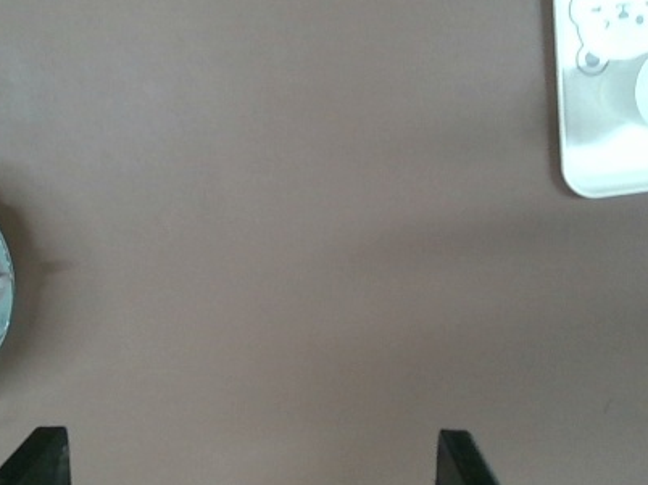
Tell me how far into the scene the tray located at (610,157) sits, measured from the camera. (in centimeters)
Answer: ~62.1 centimetres.
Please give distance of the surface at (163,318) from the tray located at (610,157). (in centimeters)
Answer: ~47.0 centimetres.
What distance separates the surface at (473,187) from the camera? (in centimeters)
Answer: ~62.2 centimetres.
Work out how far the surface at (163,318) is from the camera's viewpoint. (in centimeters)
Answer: ~62.7 centimetres.
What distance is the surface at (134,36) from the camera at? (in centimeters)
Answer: ~57.2 centimetres.
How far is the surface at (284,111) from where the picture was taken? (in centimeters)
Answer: ~59.5 centimetres.
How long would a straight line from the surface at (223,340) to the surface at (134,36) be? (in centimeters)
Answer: ~31.0 centimetres.
